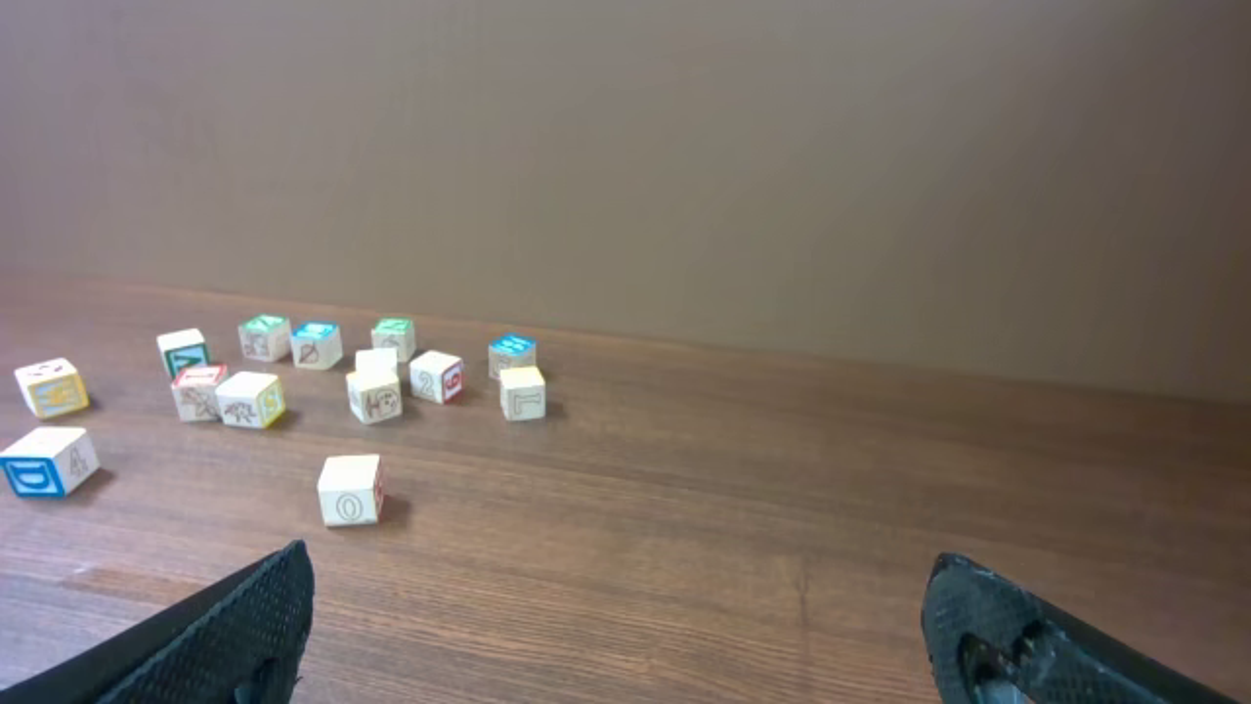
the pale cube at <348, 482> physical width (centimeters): 3.4
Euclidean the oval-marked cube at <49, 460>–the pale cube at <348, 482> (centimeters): 18.2
